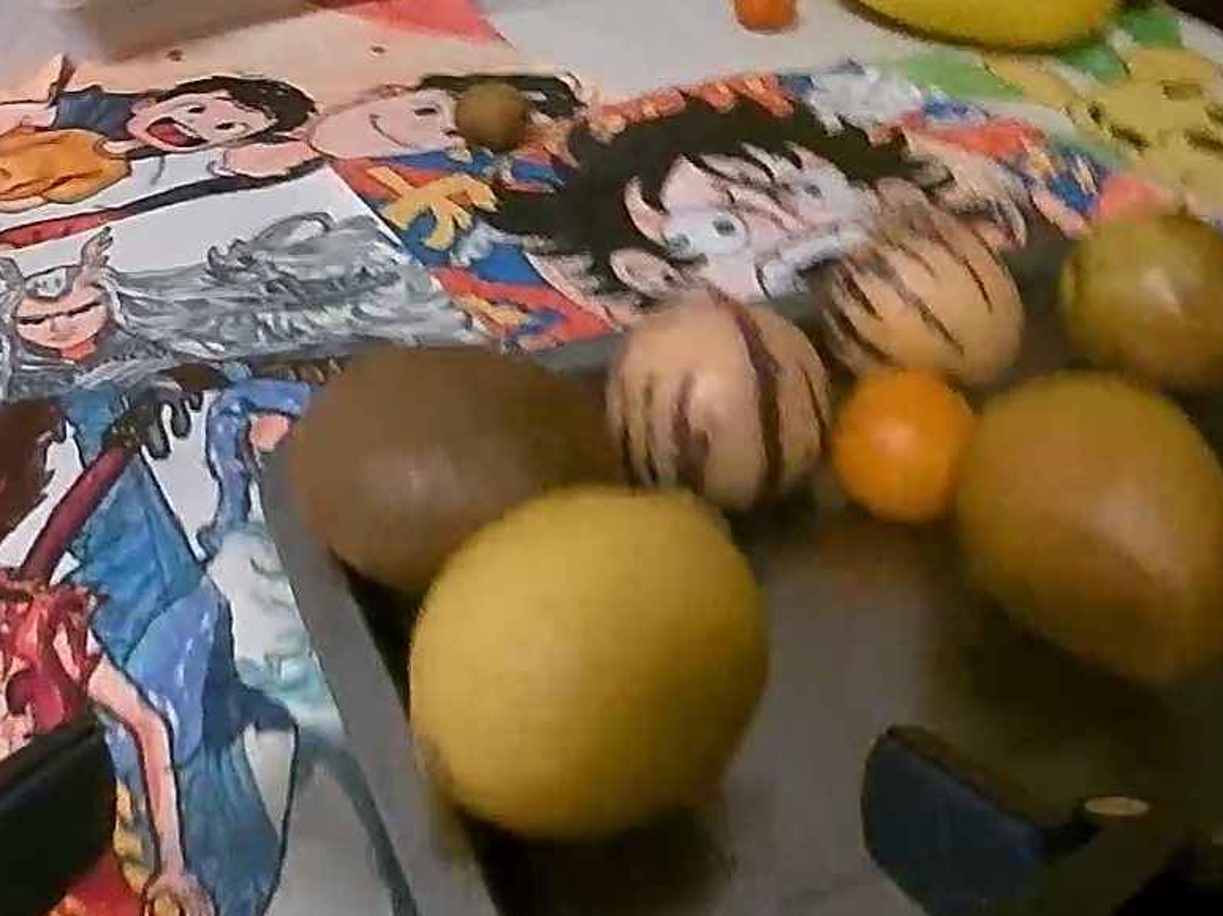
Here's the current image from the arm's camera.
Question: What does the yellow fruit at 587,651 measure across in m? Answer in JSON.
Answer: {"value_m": 0.059}

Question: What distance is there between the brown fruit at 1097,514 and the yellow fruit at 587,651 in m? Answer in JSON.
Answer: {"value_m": 0.104}

